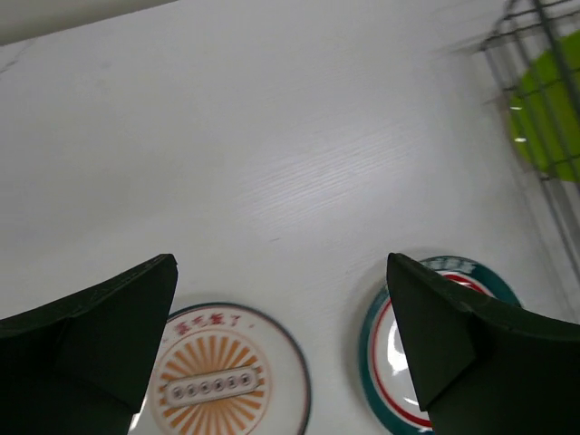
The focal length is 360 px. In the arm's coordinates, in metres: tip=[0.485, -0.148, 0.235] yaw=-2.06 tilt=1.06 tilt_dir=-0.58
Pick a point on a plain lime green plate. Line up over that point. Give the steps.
Plain lime green plate: pixel (563, 169)
Spot straight below the gripper: (254, 272)
Offset right in the image: about 0.324 m
Offset up in the image: about 0.106 m
Image right, in the arm's axes = (cos(yaw), sin(yaw)) = (cos(-2.06), sin(-2.06)) = (-0.470, -0.883)
Image up, in the arm's axes = (-sin(yaw), cos(yaw)) = (0.883, -0.470)
Move = offset right * image right + offset up * image up = 0.324 * (-0.470, -0.883) + 0.106 * (0.883, -0.470) = (-0.059, -0.336) m
Target = tip + move = (0.485, -0.148) + (-0.059, -0.336) = (0.426, -0.484) m
Length of the move = sqrt((-0.059)^2 + (-0.336)^2) = 0.341 m
Lined up already (within 0.02 m)? 0.341 >= 0.02, so no
